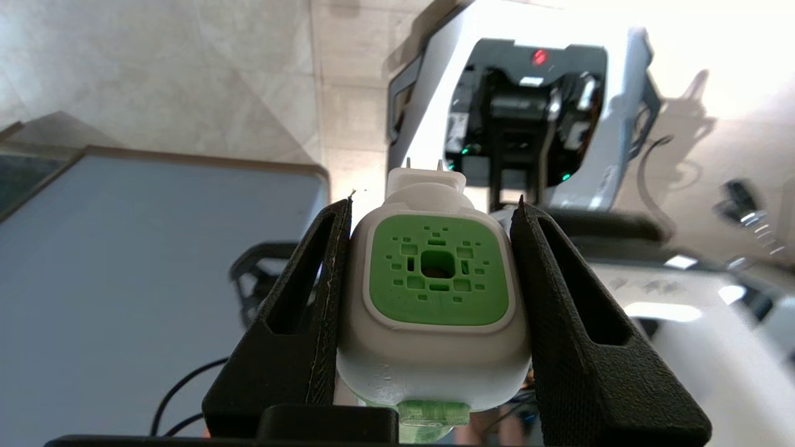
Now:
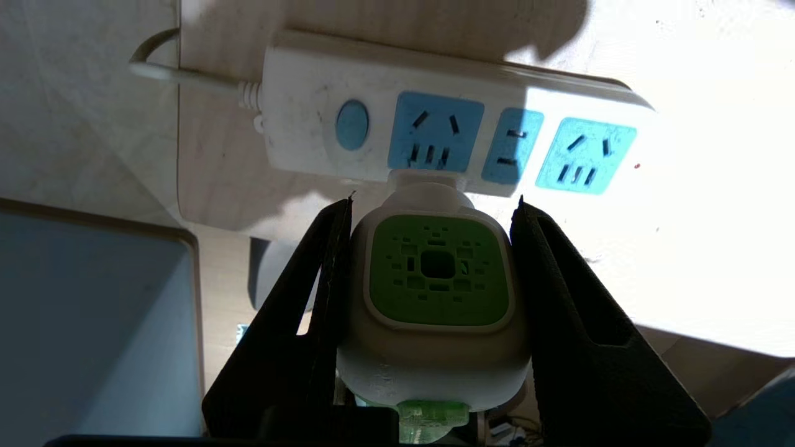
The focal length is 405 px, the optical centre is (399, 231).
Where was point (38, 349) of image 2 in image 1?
[228, 260]
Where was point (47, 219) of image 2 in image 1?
[209, 166]
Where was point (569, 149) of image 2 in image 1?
out of view
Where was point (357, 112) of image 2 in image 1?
out of view
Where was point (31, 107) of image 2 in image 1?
[194, 65]
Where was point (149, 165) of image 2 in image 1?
[287, 105]
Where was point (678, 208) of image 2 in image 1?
out of view
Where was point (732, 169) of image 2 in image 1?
out of view
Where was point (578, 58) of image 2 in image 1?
out of view
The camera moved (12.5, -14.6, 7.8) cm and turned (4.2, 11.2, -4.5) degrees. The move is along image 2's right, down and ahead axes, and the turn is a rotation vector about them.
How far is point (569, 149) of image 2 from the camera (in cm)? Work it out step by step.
Match in image 1: out of view, so can't triangulate
Estimated depth: about 16.4 cm
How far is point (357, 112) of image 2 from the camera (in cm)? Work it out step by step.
Match in image 1: out of view, so can't triangulate
Estimated depth: about 15.4 cm
